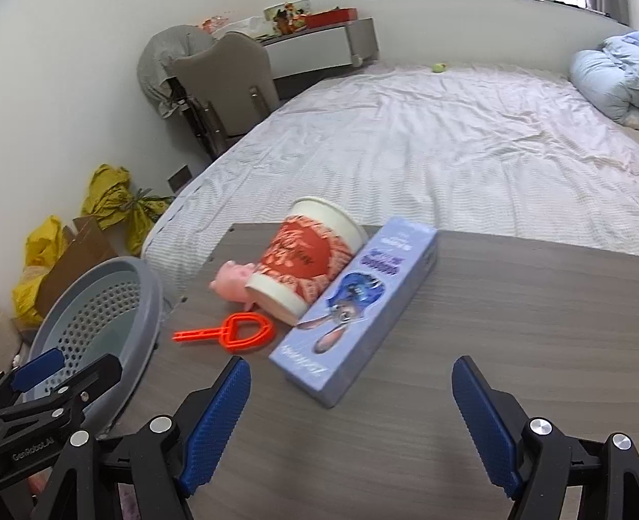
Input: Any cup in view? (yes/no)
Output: Yes
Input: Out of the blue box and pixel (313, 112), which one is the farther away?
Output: Pixel (313, 112)
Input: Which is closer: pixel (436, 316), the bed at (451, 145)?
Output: Pixel (436, 316)
